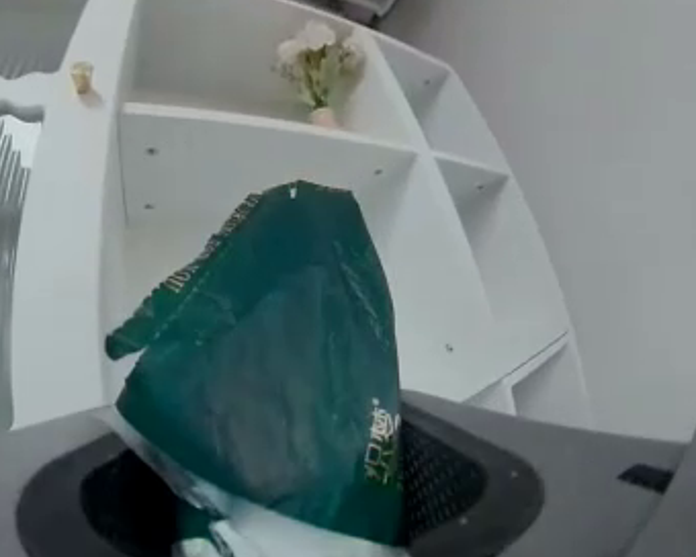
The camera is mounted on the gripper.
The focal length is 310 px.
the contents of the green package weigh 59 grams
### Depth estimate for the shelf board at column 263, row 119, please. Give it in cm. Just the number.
30.0

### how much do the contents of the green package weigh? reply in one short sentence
the contents of the green package weigh 59 grams.

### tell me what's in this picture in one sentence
a shiny dark green package is held up close to the camera in front of a white shelf unit, with a small bunch of pale flowers on one of the shelves.

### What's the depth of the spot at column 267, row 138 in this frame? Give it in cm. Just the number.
31.8

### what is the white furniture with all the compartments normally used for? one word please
storage

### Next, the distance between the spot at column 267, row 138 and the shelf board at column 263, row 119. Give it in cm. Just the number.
2.3

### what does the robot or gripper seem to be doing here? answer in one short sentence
it seems to be holding a green package in front of a white shelf unit, maybe to put it away.

